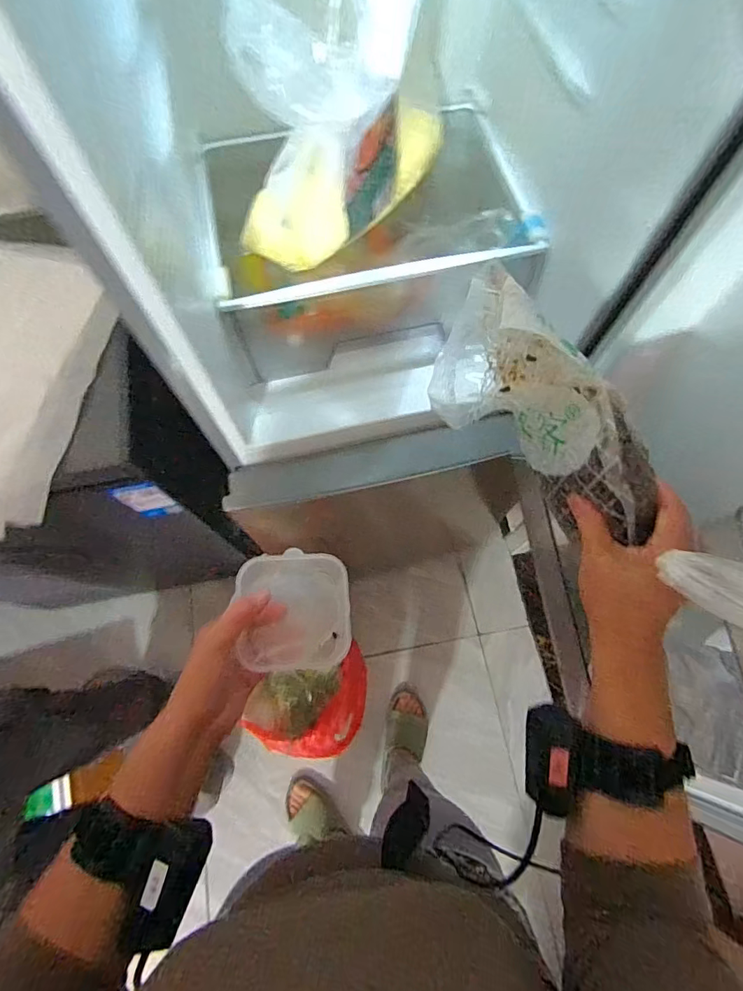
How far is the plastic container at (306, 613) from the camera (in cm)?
46.0
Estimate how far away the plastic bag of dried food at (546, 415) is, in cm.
34.7
